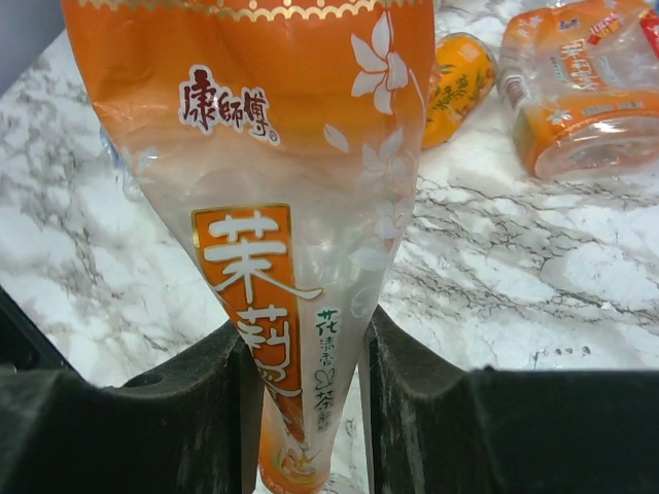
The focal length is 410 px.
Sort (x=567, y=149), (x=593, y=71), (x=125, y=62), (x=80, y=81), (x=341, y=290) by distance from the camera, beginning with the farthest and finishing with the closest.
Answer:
(x=80, y=81)
(x=593, y=71)
(x=567, y=149)
(x=341, y=290)
(x=125, y=62)

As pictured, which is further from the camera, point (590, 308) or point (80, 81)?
point (80, 81)

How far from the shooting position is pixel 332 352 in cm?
9.8

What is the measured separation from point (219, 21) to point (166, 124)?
0.79 inches

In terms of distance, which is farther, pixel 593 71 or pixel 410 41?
pixel 593 71

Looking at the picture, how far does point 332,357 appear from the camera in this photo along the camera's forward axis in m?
0.099

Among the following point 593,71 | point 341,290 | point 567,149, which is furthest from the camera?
point 593,71

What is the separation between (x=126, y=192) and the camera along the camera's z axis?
17.18 inches

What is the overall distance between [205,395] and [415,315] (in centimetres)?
27.9

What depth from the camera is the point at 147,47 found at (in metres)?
0.068

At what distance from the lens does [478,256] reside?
1.090ft

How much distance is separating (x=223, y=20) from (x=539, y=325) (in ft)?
1.024

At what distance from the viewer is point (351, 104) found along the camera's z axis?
0.236 feet

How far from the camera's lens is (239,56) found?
0.221 ft

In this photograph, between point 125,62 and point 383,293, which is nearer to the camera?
point 125,62

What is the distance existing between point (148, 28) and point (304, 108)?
2.9 cm

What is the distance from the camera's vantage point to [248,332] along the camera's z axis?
0.089 metres

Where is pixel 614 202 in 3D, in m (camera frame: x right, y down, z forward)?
(0.228, -0.039, 0.323)

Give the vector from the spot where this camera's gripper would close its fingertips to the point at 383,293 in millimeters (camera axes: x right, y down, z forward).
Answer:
(49, 17, 190)

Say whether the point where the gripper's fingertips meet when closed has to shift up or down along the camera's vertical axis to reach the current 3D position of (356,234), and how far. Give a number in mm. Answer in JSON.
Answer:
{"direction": "up", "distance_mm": 23}

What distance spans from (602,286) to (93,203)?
1.631 feet

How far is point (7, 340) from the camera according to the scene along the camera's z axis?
0.401 metres

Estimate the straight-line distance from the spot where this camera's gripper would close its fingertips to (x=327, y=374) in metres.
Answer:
0.049

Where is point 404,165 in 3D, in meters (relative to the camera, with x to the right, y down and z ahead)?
(0.015, -0.018, 0.085)

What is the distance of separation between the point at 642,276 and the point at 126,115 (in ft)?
1.171

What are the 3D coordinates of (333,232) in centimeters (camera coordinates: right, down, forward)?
(0.0, -0.4, 8.3)

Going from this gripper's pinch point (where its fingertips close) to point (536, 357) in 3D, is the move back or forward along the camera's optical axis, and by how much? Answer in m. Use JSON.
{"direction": "forward", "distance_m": 0.149}
